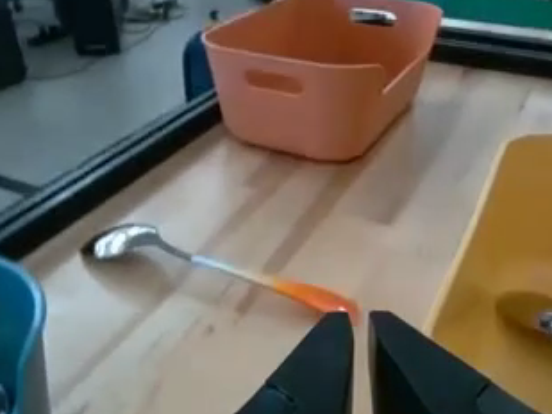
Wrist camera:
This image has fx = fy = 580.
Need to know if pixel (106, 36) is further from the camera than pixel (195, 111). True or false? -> True
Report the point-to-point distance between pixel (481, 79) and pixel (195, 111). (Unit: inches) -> 11.8
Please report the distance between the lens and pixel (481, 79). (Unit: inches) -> 23.1
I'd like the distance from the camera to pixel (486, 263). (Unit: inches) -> 11.0
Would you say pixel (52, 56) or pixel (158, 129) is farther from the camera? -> pixel (52, 56)
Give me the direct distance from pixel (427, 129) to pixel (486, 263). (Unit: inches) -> 8.9
